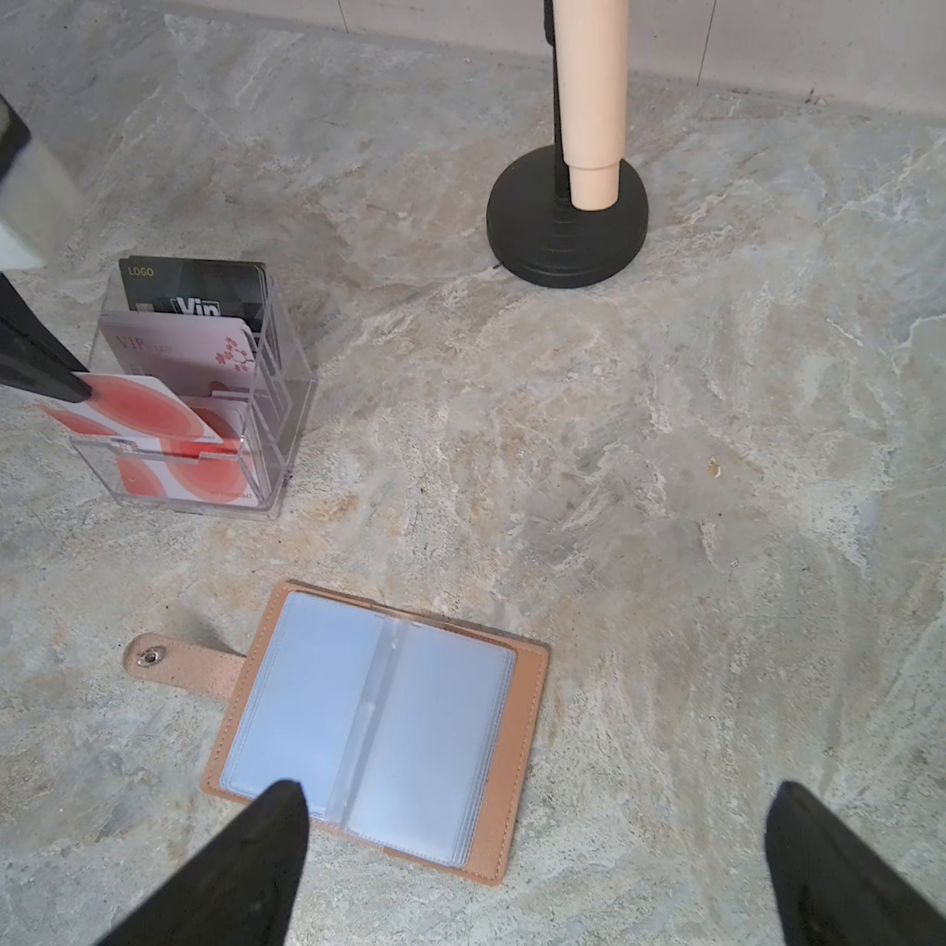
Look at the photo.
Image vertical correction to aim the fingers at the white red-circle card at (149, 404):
up
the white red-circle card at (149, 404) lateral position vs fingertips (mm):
left by 189
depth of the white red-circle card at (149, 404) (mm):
261
